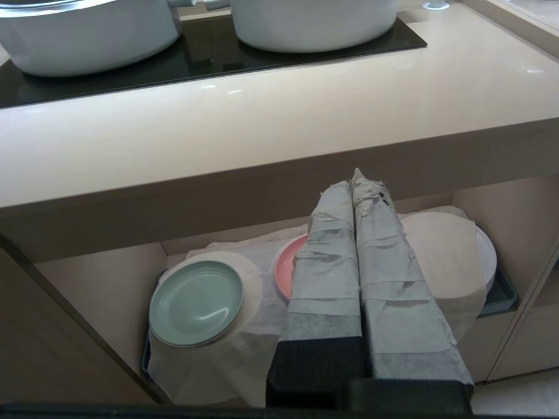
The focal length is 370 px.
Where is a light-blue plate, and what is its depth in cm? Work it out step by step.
Position in the image: (196, 300)
Opposite edges: (149, 316), (243, 292)
Apparent size = √((243 − 149)² + (316 − 292)²) = 97 px
Real size ≈ 19.2 cm
Distance = focal length × real size ÷ apparent size = 370 × 19.2 ÷ 97 = 73.2 cm
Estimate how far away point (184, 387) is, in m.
0.74
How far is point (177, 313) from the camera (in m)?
0.75
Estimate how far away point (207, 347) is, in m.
0.71
